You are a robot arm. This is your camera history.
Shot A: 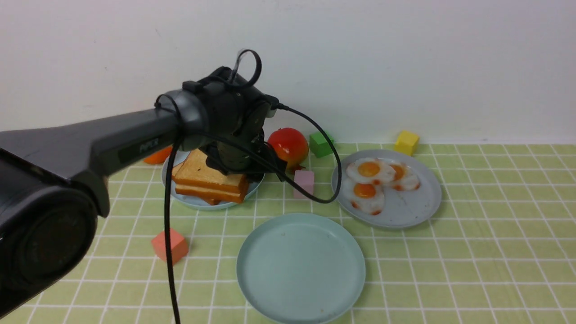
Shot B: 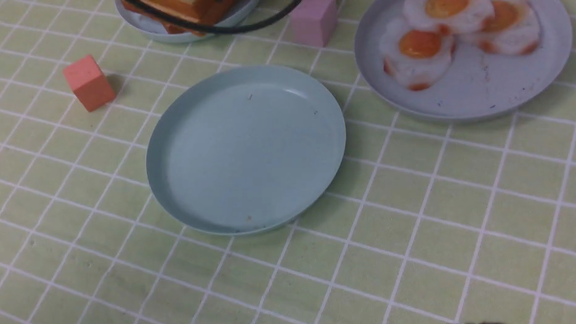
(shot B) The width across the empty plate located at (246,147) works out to 18.7 centimetres.
